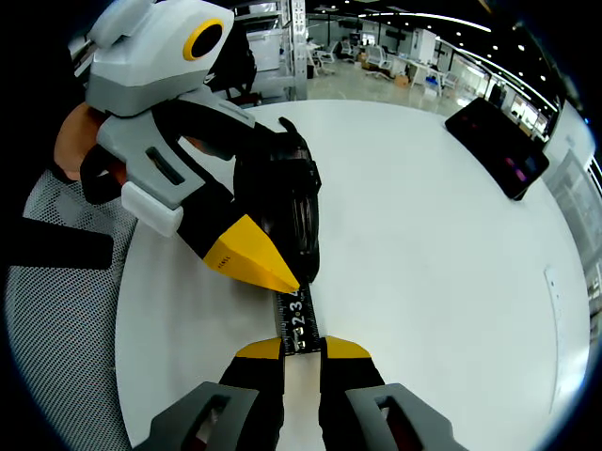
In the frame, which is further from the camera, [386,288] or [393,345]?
[386,288]

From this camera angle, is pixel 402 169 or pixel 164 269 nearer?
pixel 164 269

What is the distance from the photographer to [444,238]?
0.170 m

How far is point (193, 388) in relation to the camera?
10.6 cm

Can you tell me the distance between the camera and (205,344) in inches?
5.01

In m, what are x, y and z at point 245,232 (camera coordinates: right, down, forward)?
(-0.027, -0.003, 0.090)

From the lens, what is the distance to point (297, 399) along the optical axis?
0.350 ft

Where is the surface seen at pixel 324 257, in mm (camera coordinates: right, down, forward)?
(17, 15, 162)

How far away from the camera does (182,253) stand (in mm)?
171

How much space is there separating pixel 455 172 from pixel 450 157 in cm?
4.2

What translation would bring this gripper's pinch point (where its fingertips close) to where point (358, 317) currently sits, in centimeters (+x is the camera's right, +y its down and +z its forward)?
(3.7, -0.3, 1.2)

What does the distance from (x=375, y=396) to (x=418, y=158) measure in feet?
0.940

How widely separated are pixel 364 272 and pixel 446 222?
12.0cm

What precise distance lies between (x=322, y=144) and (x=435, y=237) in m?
0.180

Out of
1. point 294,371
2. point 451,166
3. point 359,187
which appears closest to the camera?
point 294,371

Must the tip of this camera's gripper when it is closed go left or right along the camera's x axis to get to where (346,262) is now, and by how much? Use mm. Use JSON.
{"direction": "right", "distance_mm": 31}

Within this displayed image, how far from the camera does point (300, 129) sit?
27.3cm

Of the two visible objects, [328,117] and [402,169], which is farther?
[328,117]

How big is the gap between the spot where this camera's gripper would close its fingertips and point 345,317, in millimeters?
30

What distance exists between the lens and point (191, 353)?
0.122 metres

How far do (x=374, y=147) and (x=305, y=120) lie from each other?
0.419 feet

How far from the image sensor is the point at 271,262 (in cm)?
9.6

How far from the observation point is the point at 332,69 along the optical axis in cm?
286.3

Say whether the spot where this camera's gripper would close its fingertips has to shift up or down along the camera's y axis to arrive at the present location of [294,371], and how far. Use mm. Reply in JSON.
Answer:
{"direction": "down", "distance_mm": 32}

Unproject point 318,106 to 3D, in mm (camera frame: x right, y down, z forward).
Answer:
(28, -259, 327)

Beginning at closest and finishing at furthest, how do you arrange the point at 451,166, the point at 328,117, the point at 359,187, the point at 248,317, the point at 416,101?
the point at 248,317 → the point at 359,187 → the point at 451,166 → the point at 328,117 → the point at 416,101

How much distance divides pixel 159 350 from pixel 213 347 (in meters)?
0.059
